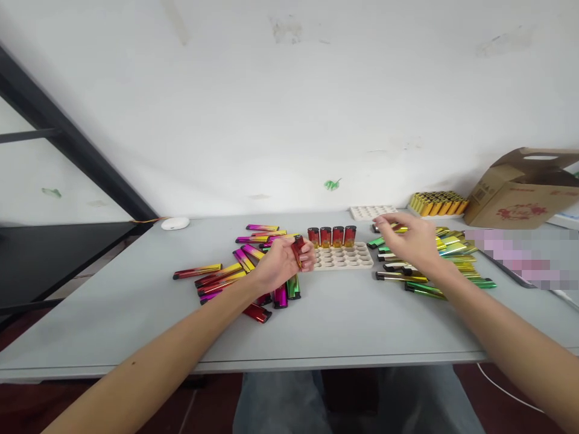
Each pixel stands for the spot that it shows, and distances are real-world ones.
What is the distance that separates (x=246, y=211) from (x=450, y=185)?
0.544 m

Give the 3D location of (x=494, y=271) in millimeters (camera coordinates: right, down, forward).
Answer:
(347, 123, 284)

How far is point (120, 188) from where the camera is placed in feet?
1.707

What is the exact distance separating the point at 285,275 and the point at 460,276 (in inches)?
9.49

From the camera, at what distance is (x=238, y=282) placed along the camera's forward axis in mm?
265

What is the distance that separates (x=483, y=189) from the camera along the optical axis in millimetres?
377

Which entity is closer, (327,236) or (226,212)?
(327,236)

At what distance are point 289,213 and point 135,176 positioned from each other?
1.282 ft

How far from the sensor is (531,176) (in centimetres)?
35.8

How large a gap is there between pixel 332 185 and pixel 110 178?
1.725ft

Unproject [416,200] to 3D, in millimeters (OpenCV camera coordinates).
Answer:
(330, -56, 461)

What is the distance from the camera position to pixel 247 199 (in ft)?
1.734

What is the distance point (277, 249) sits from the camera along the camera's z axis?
0.269 m

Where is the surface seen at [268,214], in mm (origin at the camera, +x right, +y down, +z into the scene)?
(-54, -11, 535)

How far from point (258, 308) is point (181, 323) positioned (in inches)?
3.74

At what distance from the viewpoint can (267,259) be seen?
0.875 ft

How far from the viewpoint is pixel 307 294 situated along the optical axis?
308mm

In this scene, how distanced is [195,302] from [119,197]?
1.354 feet

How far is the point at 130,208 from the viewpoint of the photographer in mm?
554
